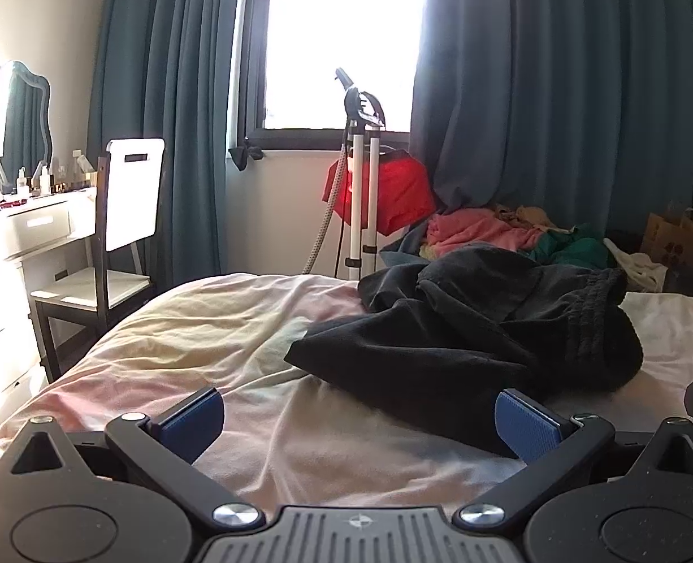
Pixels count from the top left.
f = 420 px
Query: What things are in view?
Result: A bed, dark clothing, a chair, a vanity table with a mirror, curtains, a window, a garment steamer, a red bag-like item, a pile of clothes and a gripper.
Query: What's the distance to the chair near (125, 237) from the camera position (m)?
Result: Approx. 1.29 meters.
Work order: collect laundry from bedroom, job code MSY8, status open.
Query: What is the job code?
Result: The job code is MSY8.
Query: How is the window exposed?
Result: The window is overexposed and looks almost pure white.
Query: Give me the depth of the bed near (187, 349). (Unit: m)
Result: Approx. 0.51 meters.
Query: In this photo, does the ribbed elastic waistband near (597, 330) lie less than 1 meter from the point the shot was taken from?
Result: Yes.
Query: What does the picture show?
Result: A robot gripper faces a bed with a dark garment lying on it, in a bedroom with a curtained window.
